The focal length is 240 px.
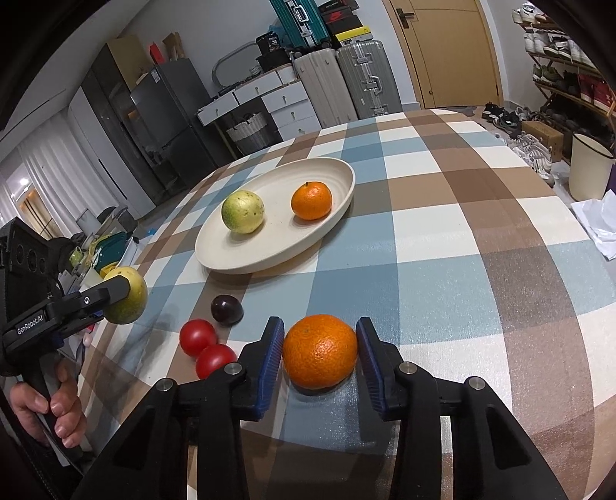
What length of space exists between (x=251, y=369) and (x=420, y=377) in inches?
2.44

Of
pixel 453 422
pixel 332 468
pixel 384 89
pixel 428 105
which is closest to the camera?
pixel 453 422

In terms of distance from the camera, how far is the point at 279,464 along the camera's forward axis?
101 millimetres

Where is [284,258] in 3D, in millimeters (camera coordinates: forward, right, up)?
(196, -29, 7)

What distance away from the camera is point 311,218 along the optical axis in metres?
0.231

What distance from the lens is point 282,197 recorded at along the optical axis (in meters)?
0.300

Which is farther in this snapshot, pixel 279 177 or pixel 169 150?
pixel 169 150

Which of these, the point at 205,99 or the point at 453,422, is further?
the point at 205,99

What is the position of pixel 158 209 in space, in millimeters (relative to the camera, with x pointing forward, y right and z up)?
(2613, -2198, 774)

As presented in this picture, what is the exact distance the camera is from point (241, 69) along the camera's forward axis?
1.580m

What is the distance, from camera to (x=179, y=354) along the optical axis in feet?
0.608

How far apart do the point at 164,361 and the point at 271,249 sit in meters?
0.163

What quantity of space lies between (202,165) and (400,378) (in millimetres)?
2514

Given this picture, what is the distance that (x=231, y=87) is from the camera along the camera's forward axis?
155.5 centimetres

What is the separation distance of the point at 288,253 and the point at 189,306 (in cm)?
13.2

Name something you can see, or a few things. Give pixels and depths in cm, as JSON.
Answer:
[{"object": "larger orange", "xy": [320, 350], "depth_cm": 10.9}, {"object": "dark plum", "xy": [227, 310], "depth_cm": 17.8}]

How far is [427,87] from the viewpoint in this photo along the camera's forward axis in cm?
154.3

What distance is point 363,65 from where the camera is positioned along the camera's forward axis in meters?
1.205
